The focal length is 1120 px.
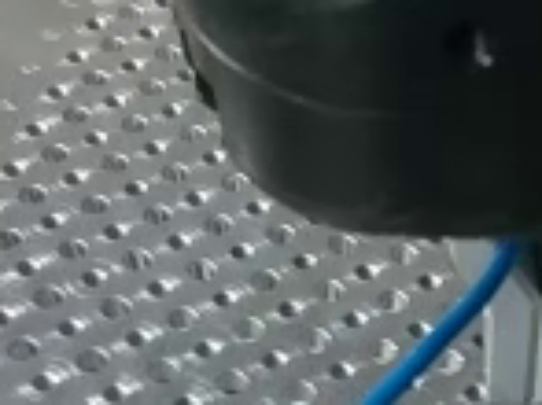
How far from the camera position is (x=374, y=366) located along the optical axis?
1.065ft

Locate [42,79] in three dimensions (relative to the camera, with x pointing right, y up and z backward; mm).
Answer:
(-79, 43, -421)

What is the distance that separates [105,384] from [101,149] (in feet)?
0.325

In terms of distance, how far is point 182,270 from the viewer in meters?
0.353

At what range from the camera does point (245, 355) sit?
329mm

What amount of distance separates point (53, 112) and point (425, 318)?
0.505 feet

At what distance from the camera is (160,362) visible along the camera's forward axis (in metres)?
0.329

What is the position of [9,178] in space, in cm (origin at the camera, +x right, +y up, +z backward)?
(-8.3, 0.7, -38.4)

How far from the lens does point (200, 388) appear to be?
32.2 centimetres

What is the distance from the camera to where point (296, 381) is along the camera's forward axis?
12.67 inches

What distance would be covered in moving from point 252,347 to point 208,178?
0.073 meters

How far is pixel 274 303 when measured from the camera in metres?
0.343

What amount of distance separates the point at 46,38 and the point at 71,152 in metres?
0.064

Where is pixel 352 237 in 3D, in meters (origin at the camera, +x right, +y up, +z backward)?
(0.026, -0.011, -0.360)

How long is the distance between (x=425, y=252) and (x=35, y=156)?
134mm

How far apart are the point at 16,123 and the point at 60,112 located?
0.049 feet

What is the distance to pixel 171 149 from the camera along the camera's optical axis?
0.393 metres

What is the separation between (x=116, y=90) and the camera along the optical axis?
16.37 inches
